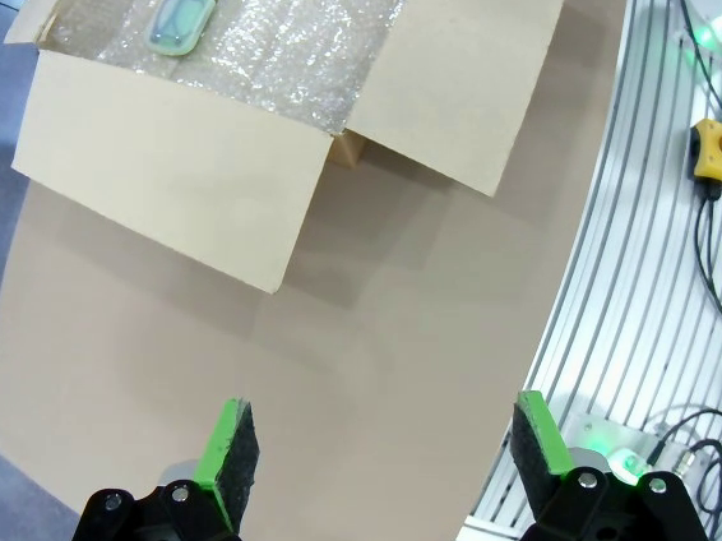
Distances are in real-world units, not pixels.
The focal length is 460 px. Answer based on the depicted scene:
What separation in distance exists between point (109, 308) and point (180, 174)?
0.188 metres

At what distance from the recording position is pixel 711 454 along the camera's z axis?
1.593 ft

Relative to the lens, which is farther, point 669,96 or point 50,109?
point 669,96

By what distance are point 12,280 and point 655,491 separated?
61.4 centimetres

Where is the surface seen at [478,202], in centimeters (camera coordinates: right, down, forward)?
(10.7, -6.2, 40.8)

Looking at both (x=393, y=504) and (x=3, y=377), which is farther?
(x=3, y=377)

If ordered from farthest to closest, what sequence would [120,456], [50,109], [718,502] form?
[718,502] → [120,456] → [50,109]

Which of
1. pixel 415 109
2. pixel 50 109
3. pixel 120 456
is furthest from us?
pixel 120 456

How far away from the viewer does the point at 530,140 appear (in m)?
0.406

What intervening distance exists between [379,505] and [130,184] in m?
0.367

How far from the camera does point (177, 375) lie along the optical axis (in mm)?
425

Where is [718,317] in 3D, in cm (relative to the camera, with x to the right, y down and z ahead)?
(50.2, 6.4, 51.1)

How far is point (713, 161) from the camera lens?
18.57 inches

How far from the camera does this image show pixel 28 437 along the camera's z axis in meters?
0.440

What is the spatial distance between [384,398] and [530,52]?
1.060 feet

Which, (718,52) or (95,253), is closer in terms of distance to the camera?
(95,253)

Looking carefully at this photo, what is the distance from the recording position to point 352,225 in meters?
0.417

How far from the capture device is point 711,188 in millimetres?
501

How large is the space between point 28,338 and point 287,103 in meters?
0.401

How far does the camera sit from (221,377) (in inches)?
16.56

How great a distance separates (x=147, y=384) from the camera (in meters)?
0.427

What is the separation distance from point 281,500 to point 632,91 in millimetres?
676

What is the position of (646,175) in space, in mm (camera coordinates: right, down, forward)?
(384, -130, 534)
